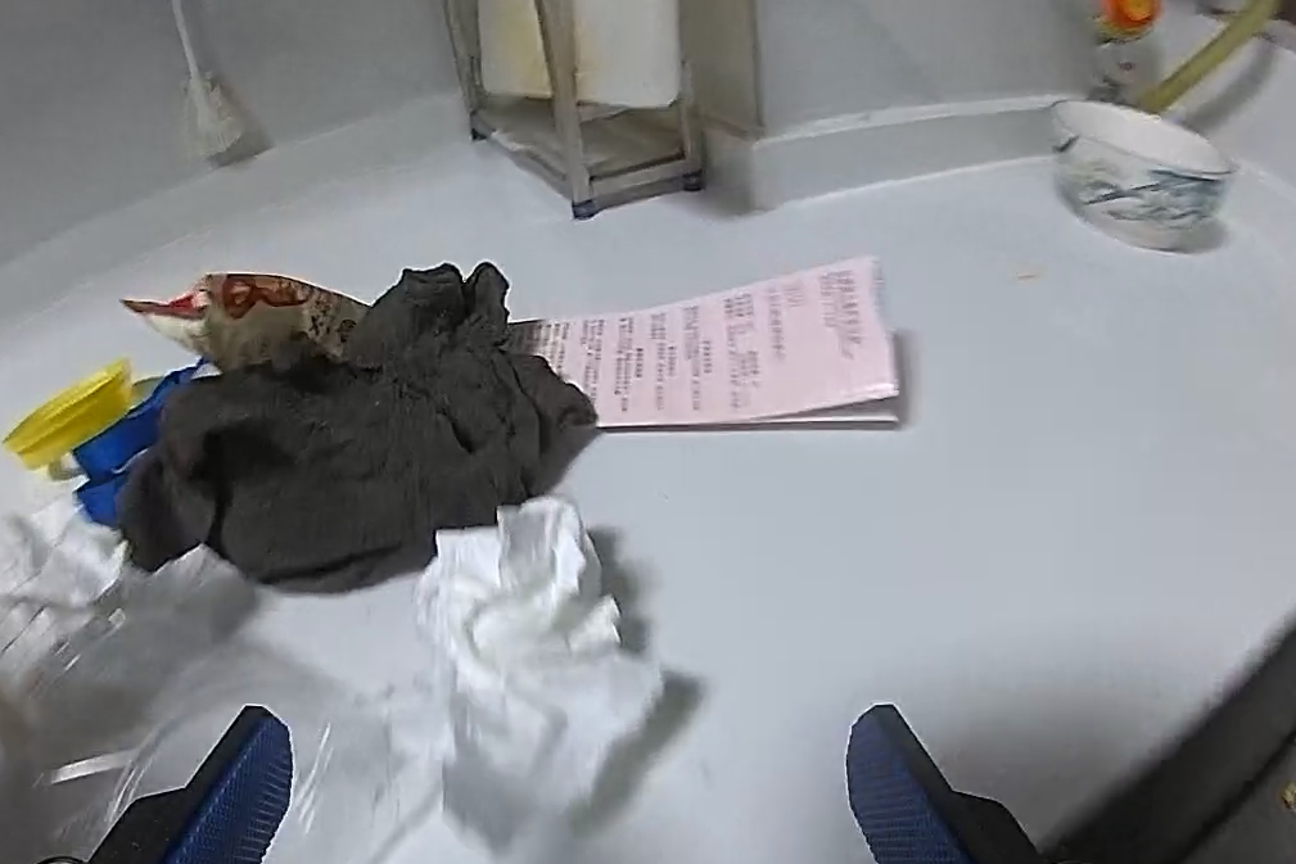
Would the bowl at 1139,175 sit on the right once the photo is rotated through 180 degrees?
Answer:
No.
To slide the dark grey cloth at 319,470 away from the centre of the photo, which side of it should I push, left or right?
Answer:
Right.
